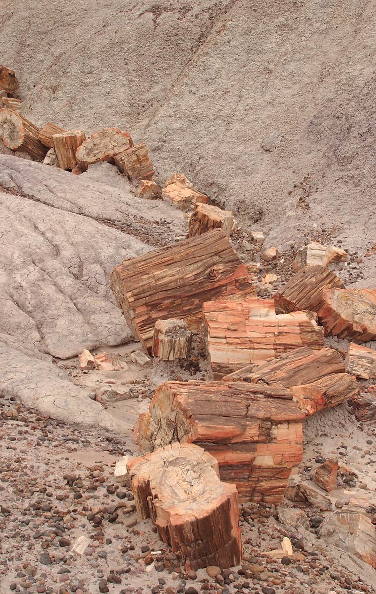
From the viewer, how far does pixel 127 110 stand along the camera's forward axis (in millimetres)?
16701

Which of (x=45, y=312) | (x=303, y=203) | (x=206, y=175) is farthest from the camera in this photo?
(x=206, y=175)

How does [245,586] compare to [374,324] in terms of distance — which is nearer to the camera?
[245,586]

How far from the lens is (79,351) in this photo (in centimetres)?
761

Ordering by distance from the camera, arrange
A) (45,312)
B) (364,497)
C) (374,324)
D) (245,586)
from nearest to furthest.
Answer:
(245,586), (364,497), (374,324), (45,312)

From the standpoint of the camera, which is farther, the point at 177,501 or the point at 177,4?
the point at 177,4

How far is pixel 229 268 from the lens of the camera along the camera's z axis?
710 centimetres

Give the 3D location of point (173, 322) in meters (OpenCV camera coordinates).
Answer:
(-0.18, 0.31, 6.64)

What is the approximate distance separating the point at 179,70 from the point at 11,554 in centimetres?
1589

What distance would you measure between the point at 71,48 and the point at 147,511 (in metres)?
18.6

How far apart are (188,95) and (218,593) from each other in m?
14.5

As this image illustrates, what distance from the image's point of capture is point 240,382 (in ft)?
16.4

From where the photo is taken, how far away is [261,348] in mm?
6041

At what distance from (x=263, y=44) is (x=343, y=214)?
7.46m

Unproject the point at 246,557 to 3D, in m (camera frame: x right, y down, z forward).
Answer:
(0.40, 1.76, 3.67)

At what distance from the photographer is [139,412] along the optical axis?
608 centimetres

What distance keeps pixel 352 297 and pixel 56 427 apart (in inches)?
151

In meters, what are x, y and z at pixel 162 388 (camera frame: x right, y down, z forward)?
(-0.21, 0.76, 4.52)

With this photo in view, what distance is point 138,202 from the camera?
1238 cm

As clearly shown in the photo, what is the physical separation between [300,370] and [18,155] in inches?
445

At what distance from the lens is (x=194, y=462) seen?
3836 mm

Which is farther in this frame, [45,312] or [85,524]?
[45,312]

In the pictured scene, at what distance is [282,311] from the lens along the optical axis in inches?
280
